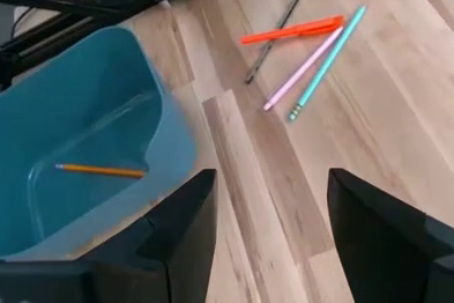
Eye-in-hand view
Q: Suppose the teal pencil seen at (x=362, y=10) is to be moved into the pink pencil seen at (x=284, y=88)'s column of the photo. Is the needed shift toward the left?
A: yes
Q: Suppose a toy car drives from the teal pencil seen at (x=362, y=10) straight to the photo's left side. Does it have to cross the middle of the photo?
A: yes
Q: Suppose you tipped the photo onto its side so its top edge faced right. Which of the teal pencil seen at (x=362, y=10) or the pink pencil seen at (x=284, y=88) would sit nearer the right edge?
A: the teal pencil
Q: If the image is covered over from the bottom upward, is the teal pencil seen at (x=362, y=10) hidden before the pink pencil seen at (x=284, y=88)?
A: no
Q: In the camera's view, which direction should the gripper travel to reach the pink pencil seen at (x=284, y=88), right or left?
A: right
